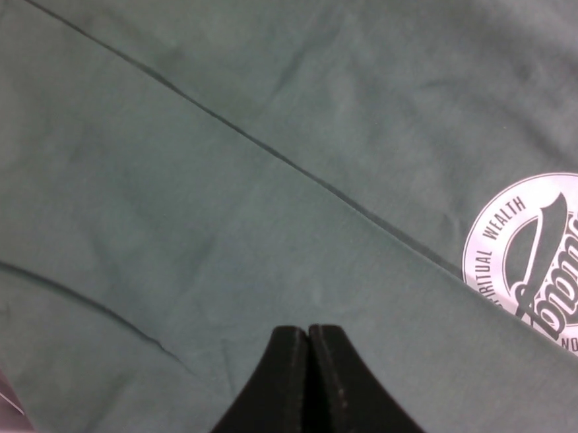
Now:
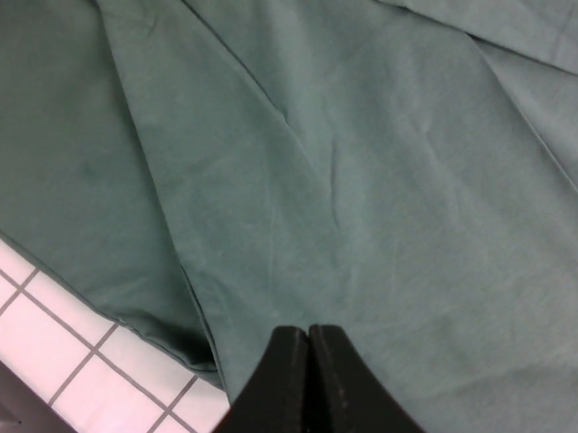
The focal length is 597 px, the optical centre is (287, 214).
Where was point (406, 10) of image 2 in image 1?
out of view
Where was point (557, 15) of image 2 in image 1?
out of view
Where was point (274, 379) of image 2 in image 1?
on the gripper
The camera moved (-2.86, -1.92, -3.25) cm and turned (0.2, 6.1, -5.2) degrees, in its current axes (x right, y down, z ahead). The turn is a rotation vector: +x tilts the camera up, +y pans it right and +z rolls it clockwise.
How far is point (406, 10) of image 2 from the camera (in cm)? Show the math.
In image 1: out of view, so can't triangulate
Estimated depth ≈ 29.9 cm
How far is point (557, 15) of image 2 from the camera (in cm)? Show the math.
In image 1: out of view, so can't triangulate
Estimated depth ≈ 30.1 cm
